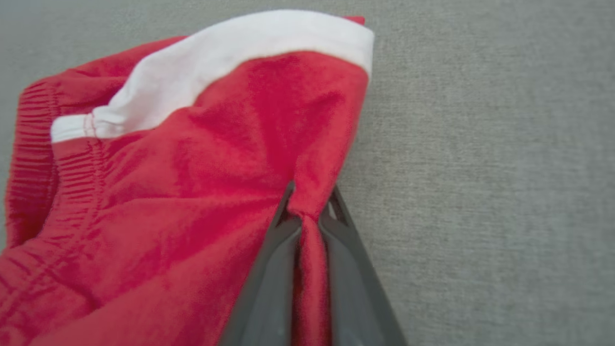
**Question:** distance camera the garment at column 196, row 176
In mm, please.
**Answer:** 109 mm

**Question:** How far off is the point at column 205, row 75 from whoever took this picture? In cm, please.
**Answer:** 10.9 cm

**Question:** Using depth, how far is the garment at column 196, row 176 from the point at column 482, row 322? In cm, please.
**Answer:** 11.8 cm

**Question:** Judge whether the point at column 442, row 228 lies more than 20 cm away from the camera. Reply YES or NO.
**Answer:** NO

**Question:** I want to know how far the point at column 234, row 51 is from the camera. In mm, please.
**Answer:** 103 mm

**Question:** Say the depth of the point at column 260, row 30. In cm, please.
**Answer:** 10.1 cm

